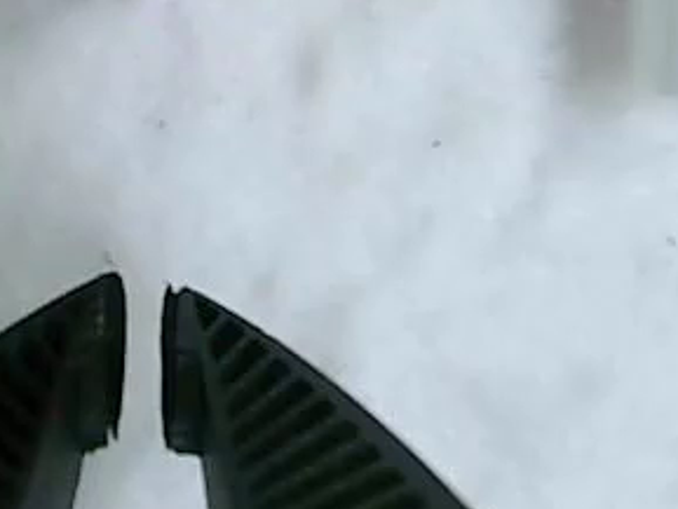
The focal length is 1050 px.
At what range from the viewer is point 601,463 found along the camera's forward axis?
0.518ft

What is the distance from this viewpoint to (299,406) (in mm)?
113

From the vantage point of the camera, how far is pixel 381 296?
150 millimetres

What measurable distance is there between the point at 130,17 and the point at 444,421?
71mm

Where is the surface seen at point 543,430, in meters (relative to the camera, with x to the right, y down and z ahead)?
(0.028, 0.025, 0.156)

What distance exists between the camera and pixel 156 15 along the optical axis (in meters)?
0.14

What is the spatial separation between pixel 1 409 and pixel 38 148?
4.3cm

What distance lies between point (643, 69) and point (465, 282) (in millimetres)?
37

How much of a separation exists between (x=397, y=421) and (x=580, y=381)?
0.089ft

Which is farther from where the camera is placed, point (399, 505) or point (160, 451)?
point (160, 451)

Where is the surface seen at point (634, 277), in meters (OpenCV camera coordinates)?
(0.042, 0.003, 0.159)

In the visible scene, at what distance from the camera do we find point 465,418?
0.15 m

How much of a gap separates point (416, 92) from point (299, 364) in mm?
49

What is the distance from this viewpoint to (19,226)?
0.454 ft

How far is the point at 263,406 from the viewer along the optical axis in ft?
0.37

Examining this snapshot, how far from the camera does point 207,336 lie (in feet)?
0.41

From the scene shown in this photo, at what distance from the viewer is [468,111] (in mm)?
153

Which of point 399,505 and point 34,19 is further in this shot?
point 34,19

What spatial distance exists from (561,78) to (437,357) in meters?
0.04

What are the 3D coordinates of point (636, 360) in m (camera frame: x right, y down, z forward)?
(0.042, 0.015, 0.159)

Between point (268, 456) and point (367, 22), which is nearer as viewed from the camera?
point (268, 456)
